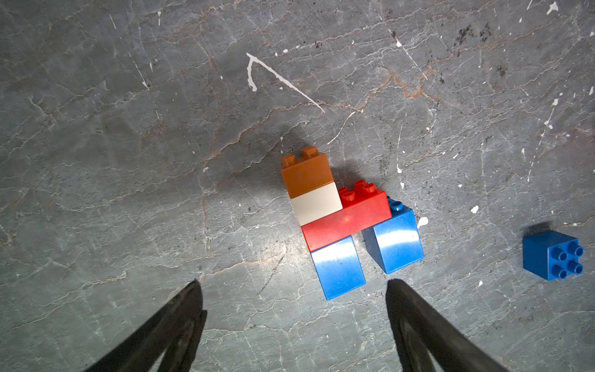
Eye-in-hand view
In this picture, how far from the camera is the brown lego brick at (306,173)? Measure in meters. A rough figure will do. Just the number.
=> 0.14
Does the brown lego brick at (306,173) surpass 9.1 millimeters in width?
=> Yes
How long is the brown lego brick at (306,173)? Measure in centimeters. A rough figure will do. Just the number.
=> 3
